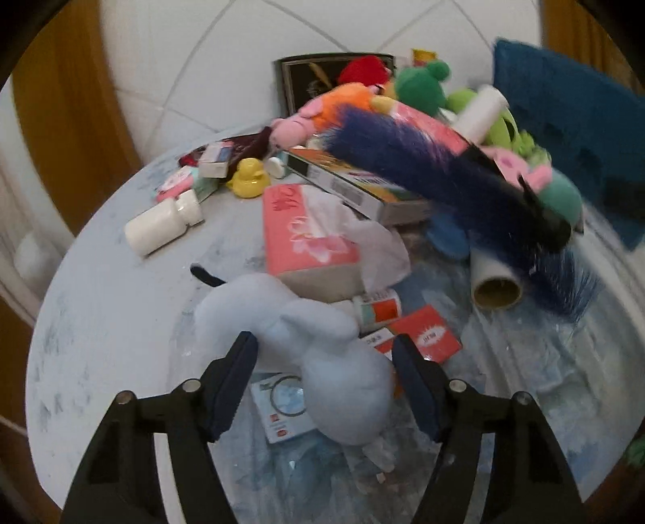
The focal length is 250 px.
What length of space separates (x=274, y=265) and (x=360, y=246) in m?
0.057

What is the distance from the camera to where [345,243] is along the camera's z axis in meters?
0.156

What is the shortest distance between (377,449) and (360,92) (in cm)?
42.2

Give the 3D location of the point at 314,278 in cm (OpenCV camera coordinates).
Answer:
(-0.4, 0.4, 16.0)

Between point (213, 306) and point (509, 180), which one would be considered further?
point (509, 180)

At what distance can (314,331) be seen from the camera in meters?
0.109

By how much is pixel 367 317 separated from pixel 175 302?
183mm

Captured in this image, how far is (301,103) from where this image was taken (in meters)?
0.462

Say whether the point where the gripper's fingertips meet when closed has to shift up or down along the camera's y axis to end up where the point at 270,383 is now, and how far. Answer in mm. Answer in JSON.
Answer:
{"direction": "down", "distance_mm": 33}

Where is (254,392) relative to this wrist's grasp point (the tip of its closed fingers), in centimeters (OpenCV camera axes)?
(-4.0, 3.8, 0.4)

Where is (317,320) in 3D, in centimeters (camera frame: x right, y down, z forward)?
(-0.1, 2.1, 10.9)

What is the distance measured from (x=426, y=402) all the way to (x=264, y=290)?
0.304 ft

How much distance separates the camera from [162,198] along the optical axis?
287 mm

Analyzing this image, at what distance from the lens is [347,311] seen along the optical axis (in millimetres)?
166

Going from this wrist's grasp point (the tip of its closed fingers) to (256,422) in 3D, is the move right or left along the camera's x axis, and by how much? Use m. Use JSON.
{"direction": "left", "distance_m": 0.044}

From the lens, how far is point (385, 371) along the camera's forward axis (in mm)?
110

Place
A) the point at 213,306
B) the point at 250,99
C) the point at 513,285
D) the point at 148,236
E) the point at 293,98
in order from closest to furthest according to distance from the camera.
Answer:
1. the point at 213,306
2. the point at 513,285
3. the point at 148,236
4. the point at 293,98
5. the point at 250,99

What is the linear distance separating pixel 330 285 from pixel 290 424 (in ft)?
0.304

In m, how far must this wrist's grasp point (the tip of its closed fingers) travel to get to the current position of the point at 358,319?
0.042

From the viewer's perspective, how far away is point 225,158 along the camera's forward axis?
0.300 metres

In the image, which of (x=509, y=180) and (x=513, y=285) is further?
(x=509, y=180)

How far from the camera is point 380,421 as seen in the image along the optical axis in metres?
0.105

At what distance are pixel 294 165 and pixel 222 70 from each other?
583mm

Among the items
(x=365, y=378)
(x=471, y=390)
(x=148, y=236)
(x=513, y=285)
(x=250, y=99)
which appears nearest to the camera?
(x=471, y=390)

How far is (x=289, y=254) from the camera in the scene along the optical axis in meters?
0.163

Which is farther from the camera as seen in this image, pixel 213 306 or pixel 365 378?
pixel 213 306

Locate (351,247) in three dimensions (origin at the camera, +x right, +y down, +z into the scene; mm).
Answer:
(19, -16, 157)
